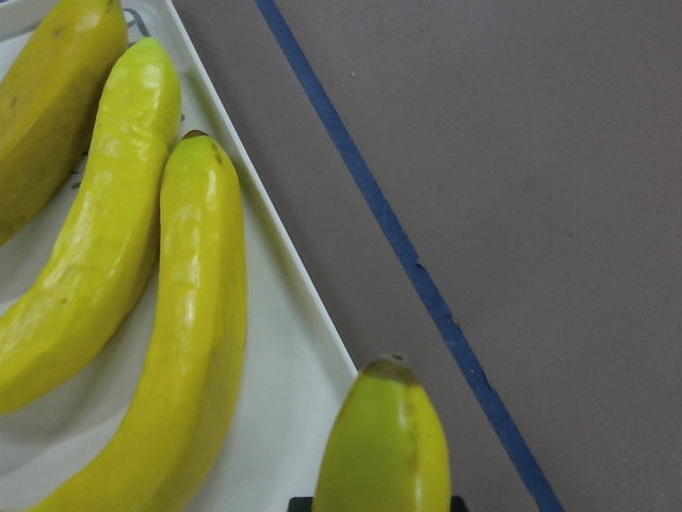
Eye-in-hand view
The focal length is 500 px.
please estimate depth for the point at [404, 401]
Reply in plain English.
In camera coordinates, the point at [404, 401] has a depth of 14.3 centimeters.
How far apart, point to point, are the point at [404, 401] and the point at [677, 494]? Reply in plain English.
Measured point to point, the point at [404, 401] and the point at [677, 494] are 16.9 centimeters apart.
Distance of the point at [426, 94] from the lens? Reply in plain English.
Along the camera's viewing axis, the point at [426, 94] is 27.1 centimeters out.
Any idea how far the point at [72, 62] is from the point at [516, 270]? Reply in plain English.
The distance separating the point at [72, 62] and the point at [516, 270] is roughly 23.0 centimeters.
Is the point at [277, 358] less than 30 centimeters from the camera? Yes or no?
yes
